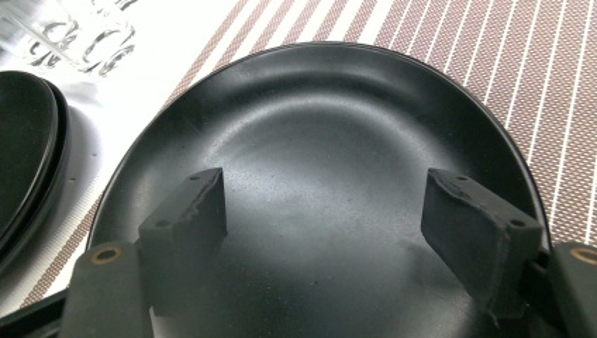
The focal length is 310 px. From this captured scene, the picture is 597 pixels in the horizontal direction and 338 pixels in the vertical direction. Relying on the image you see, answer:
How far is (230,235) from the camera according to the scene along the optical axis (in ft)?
0.54

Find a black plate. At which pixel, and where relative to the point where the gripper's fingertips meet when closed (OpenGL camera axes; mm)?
(317, 162), offset (2, 9, -57)

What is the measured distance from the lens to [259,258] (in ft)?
0.50

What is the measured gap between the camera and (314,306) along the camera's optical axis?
0.448 ft

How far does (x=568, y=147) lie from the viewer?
146 millimetres

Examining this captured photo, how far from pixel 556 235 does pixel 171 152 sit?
20.3cm

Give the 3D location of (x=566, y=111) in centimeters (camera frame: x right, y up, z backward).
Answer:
(13.6, 2.8, -15.4)

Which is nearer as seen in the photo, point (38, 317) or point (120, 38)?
point (38, 317)

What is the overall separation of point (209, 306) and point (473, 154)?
145 mm

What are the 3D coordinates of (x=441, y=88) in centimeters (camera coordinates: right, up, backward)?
(7.2, 4.0, -15.3)

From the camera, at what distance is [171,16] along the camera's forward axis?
0.29 metres

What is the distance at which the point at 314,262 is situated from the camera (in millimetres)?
146

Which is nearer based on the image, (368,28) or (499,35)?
(499,35)

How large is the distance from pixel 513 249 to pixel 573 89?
14.6cm

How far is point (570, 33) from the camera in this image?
0.17 m

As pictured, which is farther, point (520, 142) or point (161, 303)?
point (520, 142)

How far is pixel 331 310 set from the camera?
0.13 metres

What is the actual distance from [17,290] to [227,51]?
21.6cm
